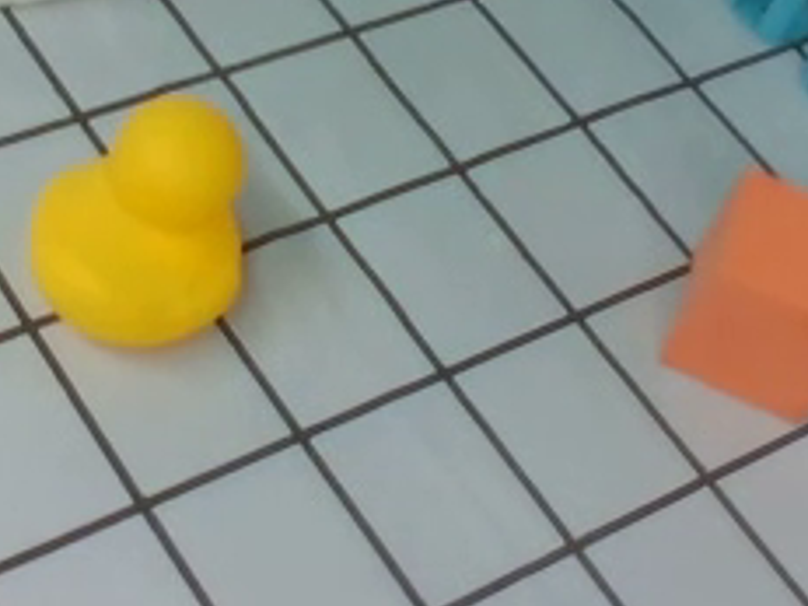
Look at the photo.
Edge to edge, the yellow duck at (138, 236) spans 4.4 cm.
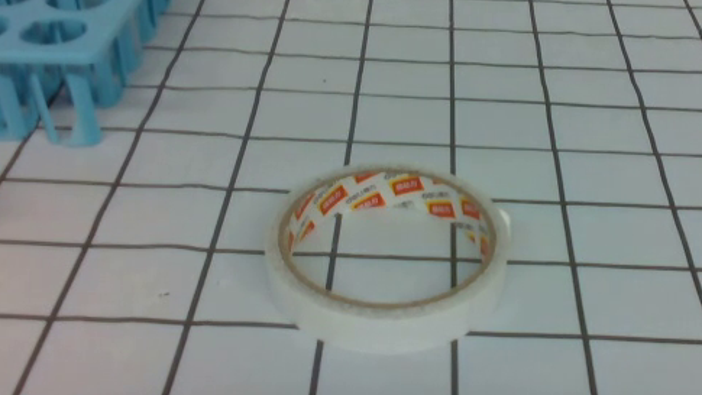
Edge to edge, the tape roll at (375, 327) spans 9.2 cm.
